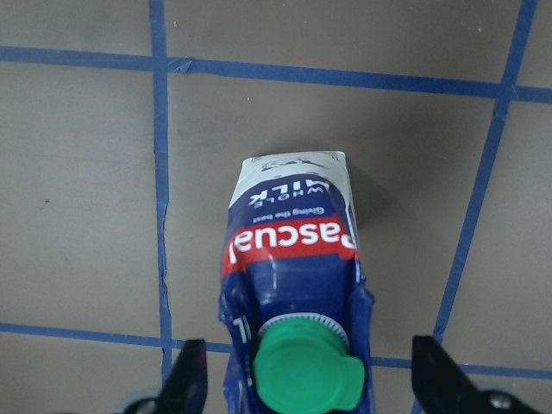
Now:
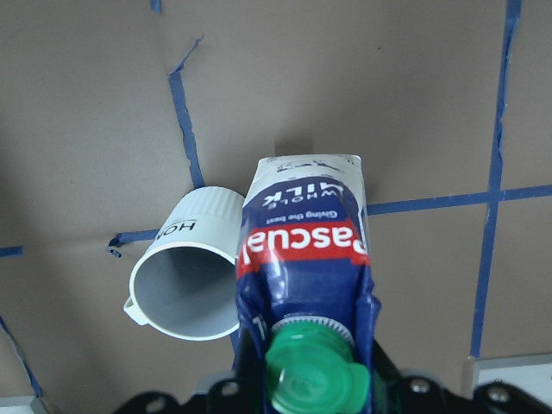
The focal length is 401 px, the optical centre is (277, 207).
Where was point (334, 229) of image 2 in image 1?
moved
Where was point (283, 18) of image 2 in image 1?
out of view
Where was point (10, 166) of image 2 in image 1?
out of view
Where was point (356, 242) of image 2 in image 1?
moved
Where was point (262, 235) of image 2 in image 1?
moved
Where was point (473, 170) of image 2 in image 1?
[144, 317]
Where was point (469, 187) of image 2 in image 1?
[143, 330]
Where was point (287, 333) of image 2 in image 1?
moved
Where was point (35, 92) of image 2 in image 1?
out of view
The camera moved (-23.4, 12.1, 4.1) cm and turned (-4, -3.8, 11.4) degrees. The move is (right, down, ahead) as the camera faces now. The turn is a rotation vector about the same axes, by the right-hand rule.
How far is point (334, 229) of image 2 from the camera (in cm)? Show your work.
Match in image 1: it moved, so can't triangulate
Estimated depth ≈ 15.3 cm
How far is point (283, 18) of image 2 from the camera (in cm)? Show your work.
Match in image 1: out of view, so can't triangulate
Estimated depth ≈ 28.1 cm
